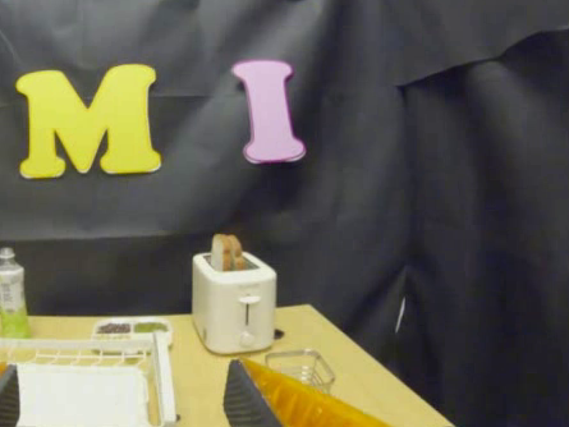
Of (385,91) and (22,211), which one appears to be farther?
(385,91)

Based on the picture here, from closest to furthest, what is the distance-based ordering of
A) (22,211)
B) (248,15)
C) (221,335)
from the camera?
(221,335), (22,211), (248,15)

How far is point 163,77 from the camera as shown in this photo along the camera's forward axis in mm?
962

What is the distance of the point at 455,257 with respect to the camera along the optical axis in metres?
0.97

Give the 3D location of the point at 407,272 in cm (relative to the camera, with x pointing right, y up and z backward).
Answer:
(37.6, -19.2, -117.3)

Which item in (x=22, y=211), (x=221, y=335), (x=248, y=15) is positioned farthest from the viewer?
(x=248, y=15)

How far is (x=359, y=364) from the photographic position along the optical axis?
642 mm

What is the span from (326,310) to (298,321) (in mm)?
299

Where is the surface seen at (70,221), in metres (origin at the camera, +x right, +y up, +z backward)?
(-0.503, -0.024, -0.885)

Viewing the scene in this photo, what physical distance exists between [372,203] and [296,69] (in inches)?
18.23

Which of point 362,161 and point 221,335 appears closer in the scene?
point 221,335

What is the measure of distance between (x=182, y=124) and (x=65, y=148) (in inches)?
11.78

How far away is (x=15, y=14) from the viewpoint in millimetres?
790

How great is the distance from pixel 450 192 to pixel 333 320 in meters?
0.51

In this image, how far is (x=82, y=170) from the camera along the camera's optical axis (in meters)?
0.90

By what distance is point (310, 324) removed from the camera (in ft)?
2.75

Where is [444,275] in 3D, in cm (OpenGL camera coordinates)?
(43.6, -17.6, -101.3)

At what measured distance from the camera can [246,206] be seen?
3.445 feet

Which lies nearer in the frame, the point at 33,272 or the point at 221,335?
the point at 221,335

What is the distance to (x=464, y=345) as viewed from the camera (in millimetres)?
893

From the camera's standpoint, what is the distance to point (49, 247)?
0.86 m

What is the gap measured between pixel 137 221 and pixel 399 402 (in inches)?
29.38

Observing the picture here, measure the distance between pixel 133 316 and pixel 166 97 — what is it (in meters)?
0.64
